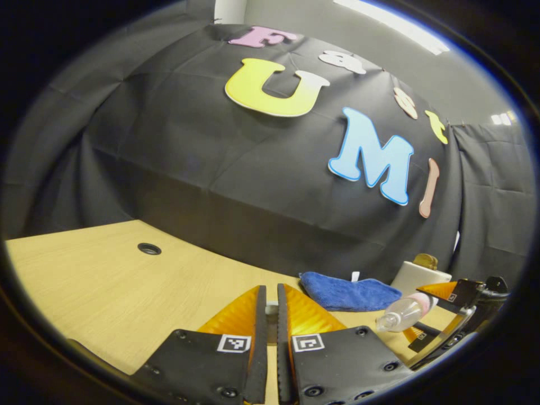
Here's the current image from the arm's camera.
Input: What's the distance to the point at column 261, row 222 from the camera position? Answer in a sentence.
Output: Its depth is about 498 millimetres.
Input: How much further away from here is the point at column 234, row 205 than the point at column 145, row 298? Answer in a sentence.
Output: The point at column 234, row 205 is 313 millimetres farther back.
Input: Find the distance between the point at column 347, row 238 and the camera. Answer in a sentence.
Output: Its depth is about 528 millimetres.
